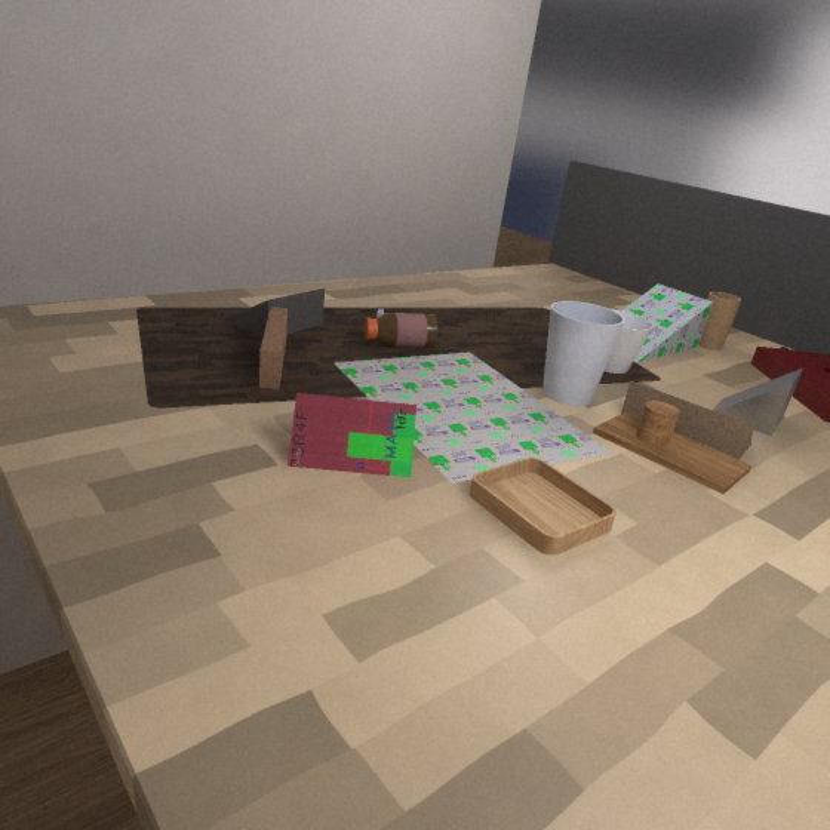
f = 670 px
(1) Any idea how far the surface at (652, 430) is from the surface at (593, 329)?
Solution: around 135 mm
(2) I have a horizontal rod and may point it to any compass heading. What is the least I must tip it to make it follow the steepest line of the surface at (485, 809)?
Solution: around 0 deg
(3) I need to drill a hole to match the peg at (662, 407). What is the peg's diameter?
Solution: around 37 mm
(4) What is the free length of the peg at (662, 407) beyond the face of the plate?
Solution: around 39 mm
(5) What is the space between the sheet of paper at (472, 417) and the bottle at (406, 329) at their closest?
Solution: around 15 mm
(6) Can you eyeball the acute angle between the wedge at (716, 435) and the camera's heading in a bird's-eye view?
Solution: around 55 deg
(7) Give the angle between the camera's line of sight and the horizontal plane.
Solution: around 26 deg
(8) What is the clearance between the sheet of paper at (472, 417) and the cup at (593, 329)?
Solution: around 18 mm
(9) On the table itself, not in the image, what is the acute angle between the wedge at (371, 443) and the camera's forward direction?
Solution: around 85 deg
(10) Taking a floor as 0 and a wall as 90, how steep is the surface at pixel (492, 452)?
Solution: around 0 deg
